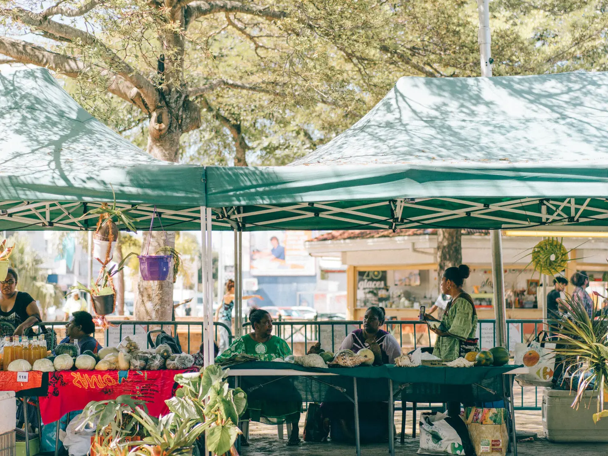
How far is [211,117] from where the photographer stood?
16772mm

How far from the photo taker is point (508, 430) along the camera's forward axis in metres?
7.61

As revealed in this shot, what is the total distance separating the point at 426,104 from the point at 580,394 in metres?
2.92

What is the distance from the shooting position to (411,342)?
15.5 metres

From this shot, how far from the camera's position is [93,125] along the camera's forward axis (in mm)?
7237

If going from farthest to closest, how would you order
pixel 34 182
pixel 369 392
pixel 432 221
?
pixel 432 221, pixel 369 392, pixel 34 182

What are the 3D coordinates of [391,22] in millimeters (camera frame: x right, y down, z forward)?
(1455, -3416, 13023)

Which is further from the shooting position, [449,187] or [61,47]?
[61,47]

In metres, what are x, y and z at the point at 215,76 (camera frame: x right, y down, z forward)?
(-1.67, -2.87, 14.71)

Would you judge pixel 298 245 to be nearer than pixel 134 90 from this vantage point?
No

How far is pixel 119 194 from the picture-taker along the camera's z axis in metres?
5.63

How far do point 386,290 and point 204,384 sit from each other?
41.3 feet

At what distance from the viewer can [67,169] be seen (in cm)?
581

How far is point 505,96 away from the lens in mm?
7358

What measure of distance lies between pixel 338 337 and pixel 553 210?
156 inches

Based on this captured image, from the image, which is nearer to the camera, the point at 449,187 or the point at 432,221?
the point at 449,187

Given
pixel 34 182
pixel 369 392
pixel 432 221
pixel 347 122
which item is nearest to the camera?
pixel 34 182

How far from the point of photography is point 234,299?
30.9 ft

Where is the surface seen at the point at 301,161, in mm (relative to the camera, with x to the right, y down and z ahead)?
(-20, -556, 6561)

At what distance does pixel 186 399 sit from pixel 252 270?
64.1 m

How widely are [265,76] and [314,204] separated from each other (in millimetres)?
5874

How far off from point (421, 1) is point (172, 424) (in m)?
9.78

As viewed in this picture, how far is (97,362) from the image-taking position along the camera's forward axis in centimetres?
633
